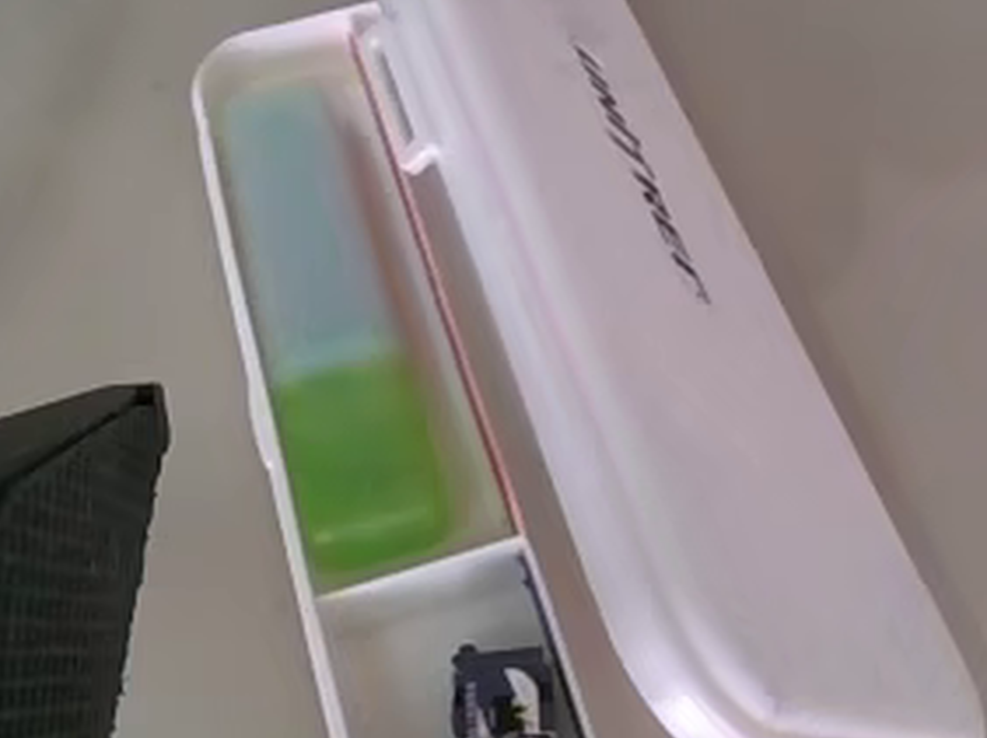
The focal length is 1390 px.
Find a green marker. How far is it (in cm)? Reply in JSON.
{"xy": [365, 470], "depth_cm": 23.6}
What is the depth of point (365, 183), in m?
0.280
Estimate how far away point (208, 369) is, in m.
0.280
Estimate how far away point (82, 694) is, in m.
0.083
